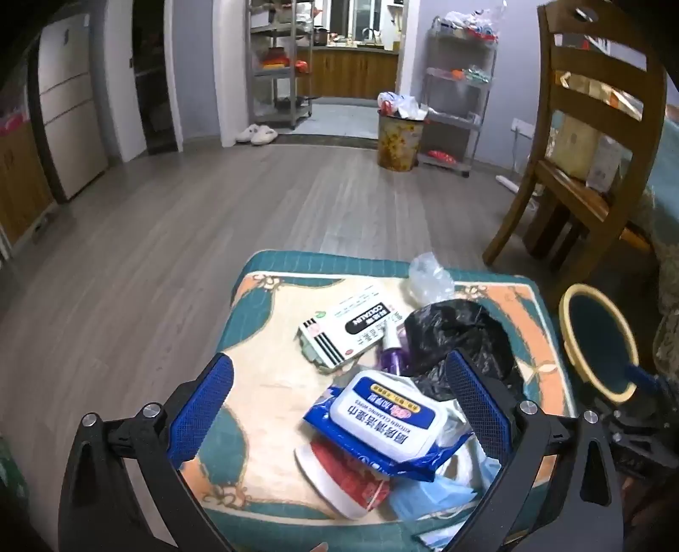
point (216,101) vs point (379,64) farther ... point (379,64)
point (246,230) vs point (281,330) farther ... point (246,230)
point (470,385) vs point (180,362) farther ... point (180,362)
point (249,92) distance from viewpoint ... 151.0 cm
straight-line distance point (216,101) to point (470,385) ... 186.9 cm
